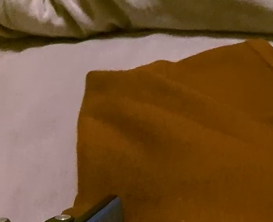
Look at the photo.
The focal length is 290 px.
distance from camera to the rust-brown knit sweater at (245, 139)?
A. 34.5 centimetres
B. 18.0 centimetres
B.

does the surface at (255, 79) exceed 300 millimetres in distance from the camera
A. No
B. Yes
A.

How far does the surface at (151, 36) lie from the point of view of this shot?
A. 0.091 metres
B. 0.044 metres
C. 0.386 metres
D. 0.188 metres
C.

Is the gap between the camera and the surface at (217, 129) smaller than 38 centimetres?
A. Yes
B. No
A.

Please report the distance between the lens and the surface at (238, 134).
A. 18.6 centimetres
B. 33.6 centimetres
A.

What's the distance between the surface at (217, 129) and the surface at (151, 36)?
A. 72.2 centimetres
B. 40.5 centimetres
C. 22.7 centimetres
C.

